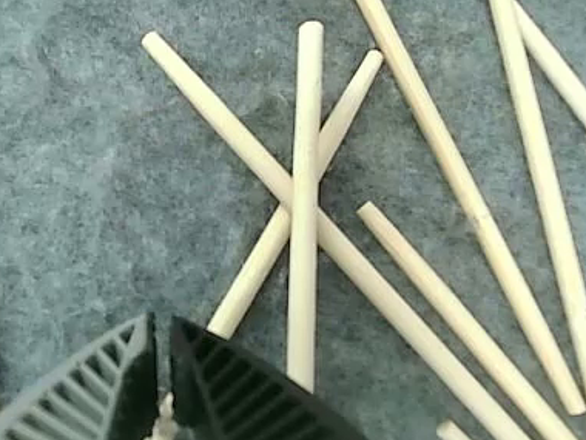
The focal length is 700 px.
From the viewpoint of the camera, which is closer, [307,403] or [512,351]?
[307,403]

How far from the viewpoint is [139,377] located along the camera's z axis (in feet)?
0.375

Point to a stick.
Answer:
(252,274)

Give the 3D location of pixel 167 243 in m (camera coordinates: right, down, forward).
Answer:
(-0.030, 0.006, 0.166)

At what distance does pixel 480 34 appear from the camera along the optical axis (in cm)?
19.7

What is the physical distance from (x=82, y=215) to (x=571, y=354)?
0.124 meters

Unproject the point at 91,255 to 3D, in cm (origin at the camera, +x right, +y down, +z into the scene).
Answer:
(-4.7, 0.8, 16.1)

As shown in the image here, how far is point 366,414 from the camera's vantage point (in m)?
0.170

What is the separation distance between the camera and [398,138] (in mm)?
183

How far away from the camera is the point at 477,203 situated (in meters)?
0.184

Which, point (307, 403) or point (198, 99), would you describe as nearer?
point (307, 403)

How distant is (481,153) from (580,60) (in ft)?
0.125

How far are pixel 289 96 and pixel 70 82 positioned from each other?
0.055 m

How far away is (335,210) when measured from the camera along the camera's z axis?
0.176m

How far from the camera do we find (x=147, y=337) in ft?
0.398

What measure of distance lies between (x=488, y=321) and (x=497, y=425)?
0.084 ft

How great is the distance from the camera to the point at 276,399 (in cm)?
10.5
